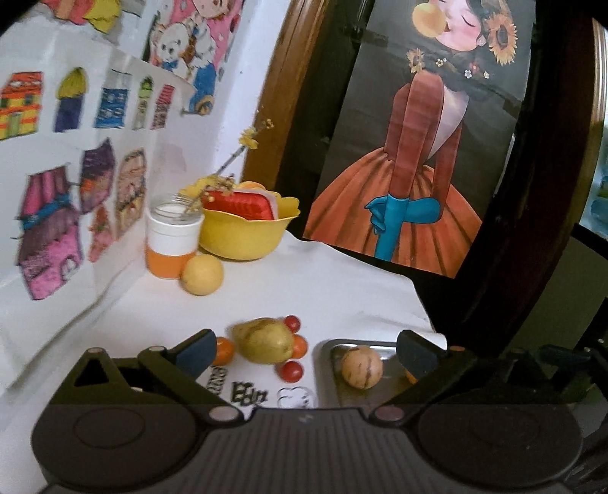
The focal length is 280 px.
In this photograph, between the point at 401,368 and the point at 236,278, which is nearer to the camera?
the point at 401,368

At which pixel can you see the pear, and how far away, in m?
(264, 341), 0.276 m

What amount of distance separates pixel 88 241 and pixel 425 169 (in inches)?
33.84

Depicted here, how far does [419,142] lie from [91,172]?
822 millimetres

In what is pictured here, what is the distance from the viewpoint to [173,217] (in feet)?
1.14

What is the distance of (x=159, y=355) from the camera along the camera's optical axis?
9.2 centimetres

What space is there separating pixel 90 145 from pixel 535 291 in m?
1.04

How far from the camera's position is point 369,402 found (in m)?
0.28

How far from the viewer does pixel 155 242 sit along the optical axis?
0.35 m

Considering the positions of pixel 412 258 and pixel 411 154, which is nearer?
pixel 411 154

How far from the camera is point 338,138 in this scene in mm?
749

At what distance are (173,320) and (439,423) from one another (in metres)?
0.33

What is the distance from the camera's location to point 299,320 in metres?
0.36

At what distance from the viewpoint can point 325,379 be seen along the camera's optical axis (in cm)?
29.8

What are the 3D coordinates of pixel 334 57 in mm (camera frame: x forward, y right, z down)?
(635, 80, -582)

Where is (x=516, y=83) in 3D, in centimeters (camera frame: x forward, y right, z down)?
(62.1, 73.8, -63.3)

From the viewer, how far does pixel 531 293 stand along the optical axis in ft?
2.22

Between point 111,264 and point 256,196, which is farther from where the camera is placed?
point 256,196
